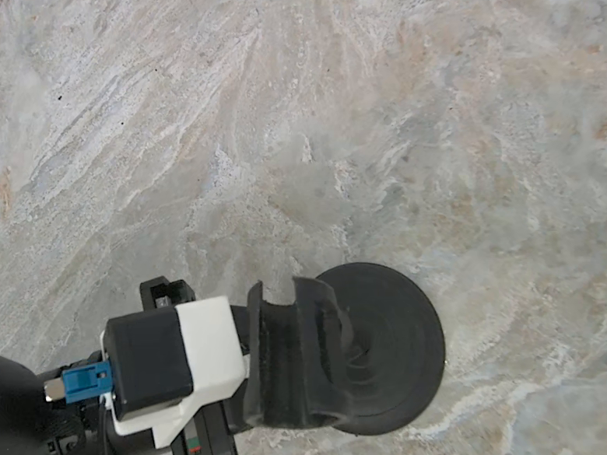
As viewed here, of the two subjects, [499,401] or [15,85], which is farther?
[15,85]

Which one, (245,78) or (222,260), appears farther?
(245,78)

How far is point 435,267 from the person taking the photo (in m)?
0.399

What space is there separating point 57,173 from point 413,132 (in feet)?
1.136

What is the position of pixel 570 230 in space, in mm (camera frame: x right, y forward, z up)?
(183, 386, -2)

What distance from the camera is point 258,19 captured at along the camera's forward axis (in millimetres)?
503

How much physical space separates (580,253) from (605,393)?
8.5 centimetres

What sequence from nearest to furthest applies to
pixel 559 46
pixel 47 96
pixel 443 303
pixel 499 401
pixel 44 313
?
pixel 499 401 → pixel 443 303 → pixel 559 46 → pixel 44 313 → pixel 47 96

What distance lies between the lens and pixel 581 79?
416mm

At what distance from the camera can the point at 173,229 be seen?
457 millimetres

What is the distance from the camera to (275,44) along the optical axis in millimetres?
490

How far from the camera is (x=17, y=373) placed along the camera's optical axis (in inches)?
8.80

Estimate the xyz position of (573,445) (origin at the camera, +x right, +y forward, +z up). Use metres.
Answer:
(0.167, 0.349, -0.127)

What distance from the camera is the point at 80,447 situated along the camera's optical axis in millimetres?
257

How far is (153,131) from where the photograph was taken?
49.3 cm

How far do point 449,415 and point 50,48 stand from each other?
1.733 feet

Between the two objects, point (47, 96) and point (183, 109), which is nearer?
point (183, 109)

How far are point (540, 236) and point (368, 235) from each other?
0.395 feet

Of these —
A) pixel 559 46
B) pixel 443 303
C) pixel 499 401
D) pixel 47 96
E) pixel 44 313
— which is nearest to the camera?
pixel 499 401

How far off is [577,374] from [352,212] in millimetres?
183

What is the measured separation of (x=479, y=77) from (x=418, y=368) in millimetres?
221

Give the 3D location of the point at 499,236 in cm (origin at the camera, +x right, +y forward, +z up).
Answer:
(13.9, 39.5, -0.6)

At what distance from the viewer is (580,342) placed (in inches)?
14.36
